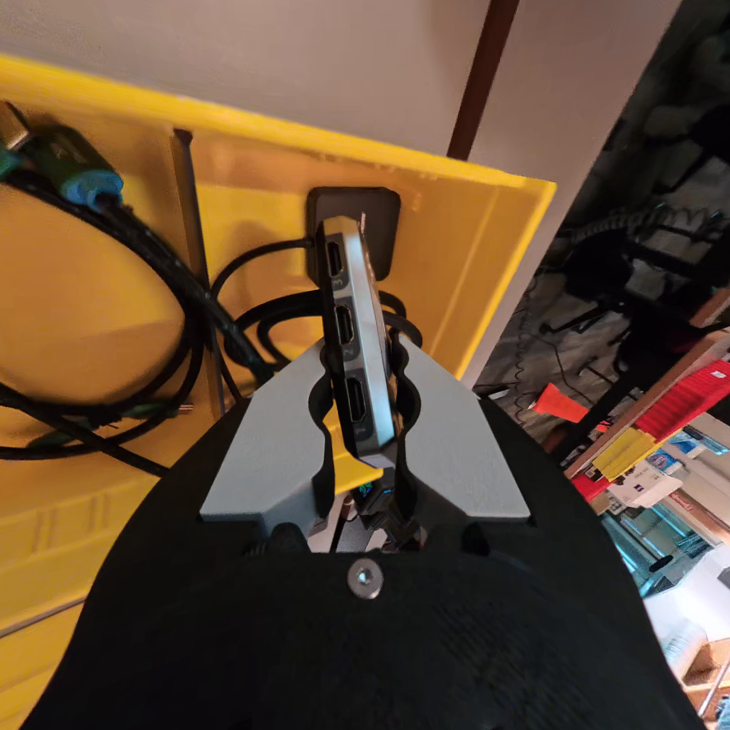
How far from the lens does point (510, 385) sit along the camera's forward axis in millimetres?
2432

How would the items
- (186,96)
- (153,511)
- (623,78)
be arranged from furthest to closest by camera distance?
(623,78)
(186,96)
(153,511)

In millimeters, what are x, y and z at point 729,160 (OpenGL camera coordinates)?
(1442, 809, -1212)

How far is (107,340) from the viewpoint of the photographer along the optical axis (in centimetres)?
18.1

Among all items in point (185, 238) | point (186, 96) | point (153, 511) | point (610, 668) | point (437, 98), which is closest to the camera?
point (610, 668)

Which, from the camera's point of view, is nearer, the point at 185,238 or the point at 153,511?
the point at 153,511

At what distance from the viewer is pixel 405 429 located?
84 millimetres

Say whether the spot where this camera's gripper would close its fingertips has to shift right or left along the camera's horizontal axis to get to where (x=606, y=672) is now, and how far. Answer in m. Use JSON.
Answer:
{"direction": "right", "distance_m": 0.032}

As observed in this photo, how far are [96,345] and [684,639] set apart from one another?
7.881 meters

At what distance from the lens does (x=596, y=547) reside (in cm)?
5.8

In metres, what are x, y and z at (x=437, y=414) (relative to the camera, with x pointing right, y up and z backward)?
(0.021, -0.014, -0.087)

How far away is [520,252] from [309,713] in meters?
0.174

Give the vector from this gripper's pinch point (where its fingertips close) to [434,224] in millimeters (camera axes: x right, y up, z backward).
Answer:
(42, 72, -36)

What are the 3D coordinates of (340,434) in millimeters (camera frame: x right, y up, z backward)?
(-21, -60, -264)

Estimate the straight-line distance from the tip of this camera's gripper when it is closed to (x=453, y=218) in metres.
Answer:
0.089

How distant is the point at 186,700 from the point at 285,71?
21.5cm

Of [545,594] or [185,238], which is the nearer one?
[545,594]

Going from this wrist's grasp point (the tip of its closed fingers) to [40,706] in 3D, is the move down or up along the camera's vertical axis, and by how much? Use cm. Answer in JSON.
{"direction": "down", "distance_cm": 6.0}

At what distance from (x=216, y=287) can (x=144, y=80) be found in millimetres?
91

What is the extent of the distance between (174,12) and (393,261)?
6.15 inches

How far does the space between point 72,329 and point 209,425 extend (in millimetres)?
103

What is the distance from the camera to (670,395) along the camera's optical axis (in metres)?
1.147

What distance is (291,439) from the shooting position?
0.079 meters

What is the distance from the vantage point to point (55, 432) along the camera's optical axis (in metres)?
0.187

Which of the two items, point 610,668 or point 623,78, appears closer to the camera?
point 610,668

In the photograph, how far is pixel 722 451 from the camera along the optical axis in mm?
2310

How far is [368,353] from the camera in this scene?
110 millimetres
